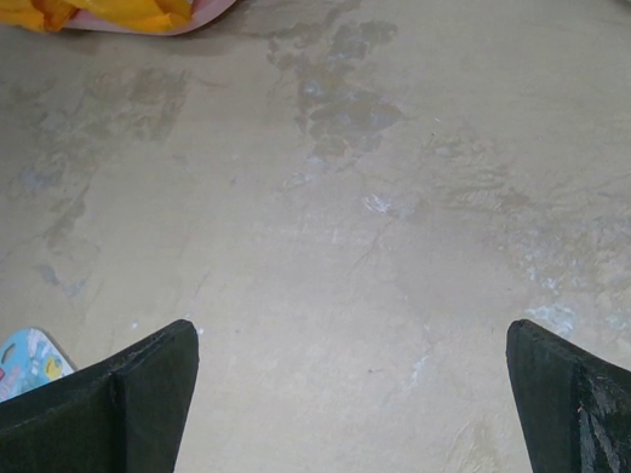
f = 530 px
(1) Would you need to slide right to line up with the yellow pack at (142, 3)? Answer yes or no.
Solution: No
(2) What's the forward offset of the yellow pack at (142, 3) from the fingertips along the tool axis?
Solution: About 0.387 meters.
